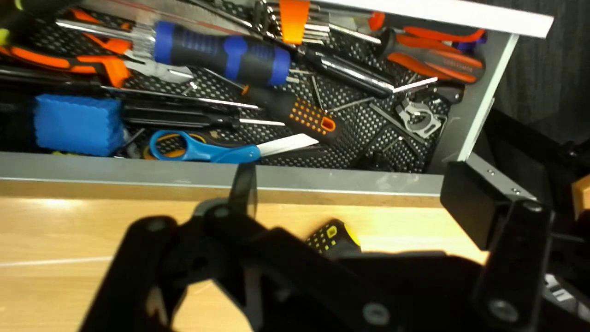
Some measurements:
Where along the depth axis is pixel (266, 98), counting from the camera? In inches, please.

It's about 12.7 in away.

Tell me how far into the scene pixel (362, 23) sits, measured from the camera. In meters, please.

It's about 0.320 m away.

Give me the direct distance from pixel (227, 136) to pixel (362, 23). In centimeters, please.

Close to 17.4 cm.

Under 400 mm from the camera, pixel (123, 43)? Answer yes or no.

Yes.

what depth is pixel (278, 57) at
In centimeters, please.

29.7 cm, roughly.

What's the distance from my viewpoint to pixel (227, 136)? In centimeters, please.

It's roughly 35.2 cm from the lens.

